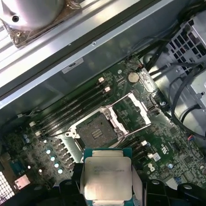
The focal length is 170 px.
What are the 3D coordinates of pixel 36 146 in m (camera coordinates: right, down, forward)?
(-0.124, 0.080, 0.312)

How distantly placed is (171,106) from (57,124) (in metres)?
0.214

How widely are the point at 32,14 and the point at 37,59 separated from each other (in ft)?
0.275

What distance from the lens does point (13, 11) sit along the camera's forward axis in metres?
0.303

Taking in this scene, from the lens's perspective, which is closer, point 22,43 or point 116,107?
point 116,107

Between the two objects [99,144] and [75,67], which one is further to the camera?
[99,144]

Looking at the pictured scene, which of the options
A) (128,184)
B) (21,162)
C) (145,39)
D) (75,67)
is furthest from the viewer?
(21,162)

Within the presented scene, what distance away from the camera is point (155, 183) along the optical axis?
0.111m

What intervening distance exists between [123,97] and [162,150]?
0.120m

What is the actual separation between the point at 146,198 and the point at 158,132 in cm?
23.3

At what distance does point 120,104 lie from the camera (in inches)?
12.60

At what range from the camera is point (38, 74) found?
17.2 centimetres

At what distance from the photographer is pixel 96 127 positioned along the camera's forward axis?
1.025 ft

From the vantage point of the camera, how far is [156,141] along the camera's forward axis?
1.033 ft

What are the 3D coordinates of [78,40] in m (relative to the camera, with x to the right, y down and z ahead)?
(-0.025, -0.064, 0.174)

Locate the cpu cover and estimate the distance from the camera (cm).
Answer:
[134, 112], 31.9 cm

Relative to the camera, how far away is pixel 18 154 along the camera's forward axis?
310mm

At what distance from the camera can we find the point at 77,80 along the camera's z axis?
28.4 centimetres
